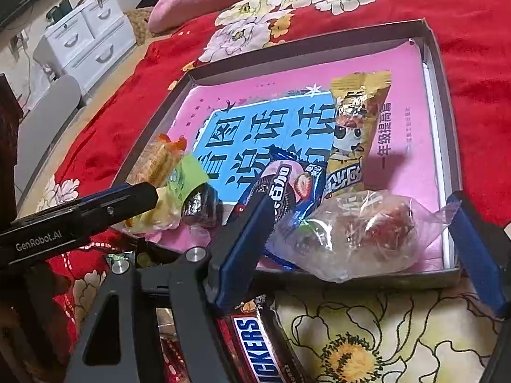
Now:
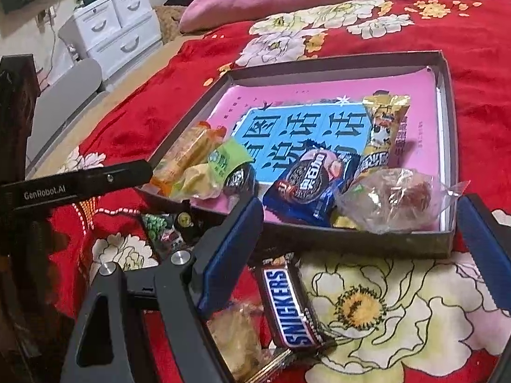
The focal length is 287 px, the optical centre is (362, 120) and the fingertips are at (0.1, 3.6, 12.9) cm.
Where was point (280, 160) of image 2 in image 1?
[245, 172]
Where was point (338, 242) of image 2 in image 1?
[311, 281]
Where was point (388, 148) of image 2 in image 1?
[361, 156]
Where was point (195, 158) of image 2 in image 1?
[155, 180]
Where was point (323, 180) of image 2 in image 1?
[289, 202]
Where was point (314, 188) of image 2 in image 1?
[279, 213]
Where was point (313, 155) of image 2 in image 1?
[276, 168]
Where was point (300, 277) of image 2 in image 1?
[277, 322]
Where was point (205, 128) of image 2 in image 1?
[164, 142]
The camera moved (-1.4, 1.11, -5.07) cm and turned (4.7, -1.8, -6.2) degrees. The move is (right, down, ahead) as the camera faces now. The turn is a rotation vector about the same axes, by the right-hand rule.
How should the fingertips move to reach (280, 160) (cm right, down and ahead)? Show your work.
Same point in image 1: (245, 172)
Lens distortion: too large to triangulate
Estimated depth ≈ 25.9 cm
Right of the camera ≈ -7.6 cm
Down from the camera ≈ 3.8 cm
From the fingertips = (right, down, depth) − fingertips = (-7.6, 3.8, 25.9) − (0.1, 3.6, 12.9) = (-7.7, 0.2, 13.0) cm
If I closed now, would that point be between the fingertips? no
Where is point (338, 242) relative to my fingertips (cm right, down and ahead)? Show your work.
Same point in image 1: (311, 281)
Lens distortion: too large to triangulate
Estimated depth ≈ 17.0 cm
Right of the camera ≈ -1.5 cm
Down from the camera ≈ 7.7 cm
From the fingertips = (right, down, depth) − fingertips = (-1.5, 7.7, 17.0) − (0.1, 3.6, 12.9) = (-1.6, 4.1, 4.1) cm
If I closed now, would that point be between the fingertips? no
